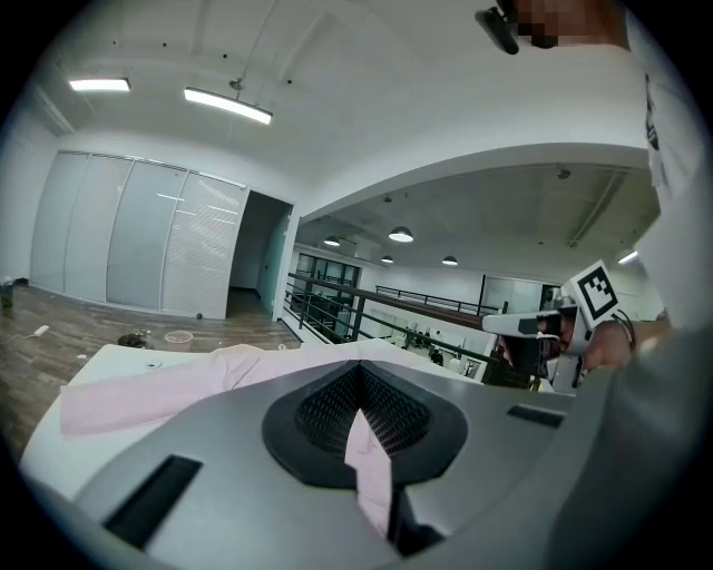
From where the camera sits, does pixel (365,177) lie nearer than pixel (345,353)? No.
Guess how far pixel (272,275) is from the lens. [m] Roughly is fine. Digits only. 3.3
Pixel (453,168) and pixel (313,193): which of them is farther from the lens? pixel (313,193)
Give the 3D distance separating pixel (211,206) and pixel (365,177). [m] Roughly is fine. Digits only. 2.5
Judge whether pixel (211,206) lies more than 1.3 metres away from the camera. Yes.
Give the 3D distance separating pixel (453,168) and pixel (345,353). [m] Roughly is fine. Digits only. 1.6
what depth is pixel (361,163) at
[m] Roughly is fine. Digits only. 1.9
